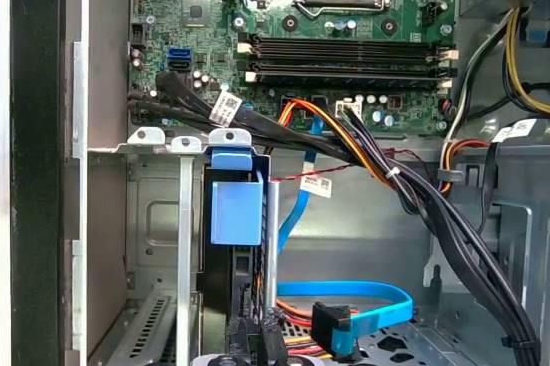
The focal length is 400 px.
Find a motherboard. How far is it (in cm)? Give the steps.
Pixel: (268, 19)
Endpoints: (130, 34), (453, 34)
Apparent size = 453 - 130 = 323 px
Physical size ~ 24.2 cm
Depth = focal length * physical size / apparent size = 400 * 24.2 / 323 = 30.0 cm
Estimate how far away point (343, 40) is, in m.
0.29
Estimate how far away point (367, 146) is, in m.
0.25
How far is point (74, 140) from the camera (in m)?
0.15
